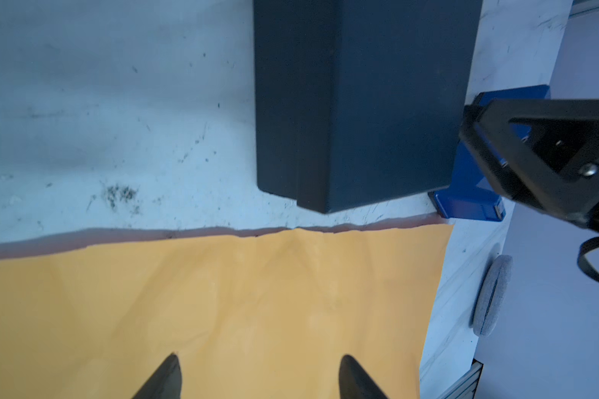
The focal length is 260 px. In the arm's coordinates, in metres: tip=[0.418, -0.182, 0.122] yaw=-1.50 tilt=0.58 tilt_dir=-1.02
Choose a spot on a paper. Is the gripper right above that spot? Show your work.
Paper: at (37, 341)
Where the gripper would land: (185, 274)
Offset right in the image ≈ -0.083 m
Offset up in the image ≈ -0.020 m
Image right, in the arm's axes = (cos(yaw), sin(yaw)) = (cos(-1.50), sin(-1.50)) = (0.071, -0.997)
Image up, in the arm's axes = (-sin(yaw), cos(yaw)) = (0.997, 0.071)
Move = offset right · image right + offset up · image up = -0.083 · (0.071, -0.997) + (-0.020) · (0.997, 0.071) = (-0.026, 0.081) m
Target = tip + move = (0.418, -0.182) + (-0.026, 0.081) = (0.392, -0.101) m
Distance to move = √((-0.026)² + 0.081²) = 0.085 m
Lined up (within 0.02 m)? 0.085 ≥ 0.02, so no
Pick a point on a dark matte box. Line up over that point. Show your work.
Dark matte box: at (361, 67)
Where the gripper would land: (185, 274)
Offset right in the image ≈ 0.069 m
Offset up in the image ≈ 0.112 m
Image right, in the arm's axes = (cos(yaw), sin(yaw)) = (cos(-1.50), sin(-1.50)) = (0.071, -0.997)
Image up, in the arm's axes = (-sin(yaw), cos(yaw)) = (0.997, 0.071)
Move = offset right · image right + offset up · image up = 0.069 · (0.071, -0.997) + 0.112 · (0.997, 0.071) = (0.117, -0.061) m
Target = tip + move = (0.418, -0.182) + (0.117, -0.061) = (0.535, -0.243) m
Distance to move = √(0.117² + (-0.061)²) = 0.132 m
Lined up before moving (within 0.02 m)? 0.132 ≥ 0.02, so no
